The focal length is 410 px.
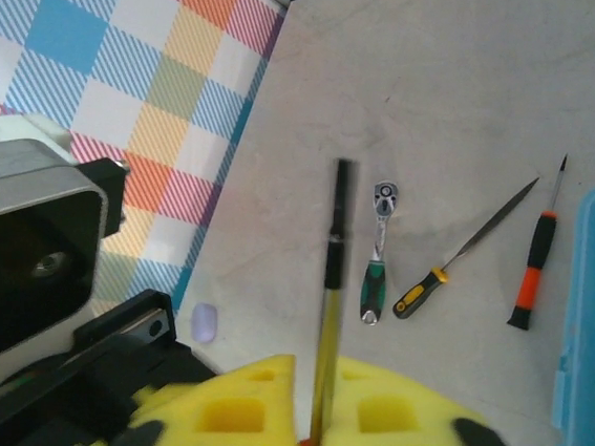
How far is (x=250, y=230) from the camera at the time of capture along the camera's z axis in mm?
641

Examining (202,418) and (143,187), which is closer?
(202,418)

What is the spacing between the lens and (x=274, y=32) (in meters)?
0.80

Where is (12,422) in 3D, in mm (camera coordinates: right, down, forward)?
(-70, 49, 102)

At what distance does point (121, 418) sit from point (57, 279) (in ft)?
0.14

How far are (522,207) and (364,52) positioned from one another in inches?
12.30

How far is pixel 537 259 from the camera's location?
0.32 metres

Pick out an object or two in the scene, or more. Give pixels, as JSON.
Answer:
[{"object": "red-handled screwdriver", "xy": [330, 280]}]

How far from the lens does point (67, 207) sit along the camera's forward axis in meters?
0.09

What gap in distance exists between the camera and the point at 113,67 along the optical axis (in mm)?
647

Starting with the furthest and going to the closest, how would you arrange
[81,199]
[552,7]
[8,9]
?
[8,9]
[552,7]
[81,199]

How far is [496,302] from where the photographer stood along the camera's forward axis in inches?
13.56

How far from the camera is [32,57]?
22.93 inches

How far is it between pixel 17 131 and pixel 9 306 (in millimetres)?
43

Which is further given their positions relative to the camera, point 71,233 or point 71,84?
point 71,84

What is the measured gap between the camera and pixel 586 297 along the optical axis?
0.797 feet

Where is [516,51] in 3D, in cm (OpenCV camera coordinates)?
(21.0, -16.4, 38.8)

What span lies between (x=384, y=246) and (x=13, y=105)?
55.3 cm
